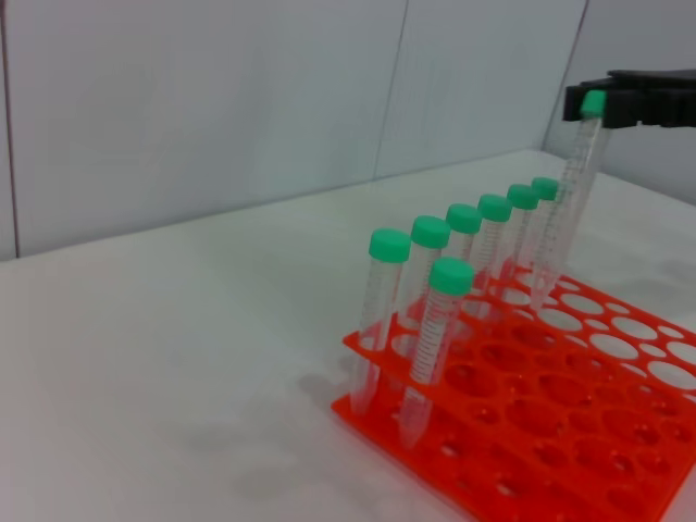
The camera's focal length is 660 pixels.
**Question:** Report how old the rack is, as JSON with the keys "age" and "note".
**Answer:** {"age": null, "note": "The photo can't show how old the rack is."}

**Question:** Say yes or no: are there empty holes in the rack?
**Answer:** Yes, many are empty.

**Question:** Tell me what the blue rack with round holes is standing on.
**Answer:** The rack is red, not blue, and it stands on a white surface.

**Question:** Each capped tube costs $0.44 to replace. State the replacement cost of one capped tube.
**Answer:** $0.44 per tube

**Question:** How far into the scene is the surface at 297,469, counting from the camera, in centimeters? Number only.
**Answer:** 34.8

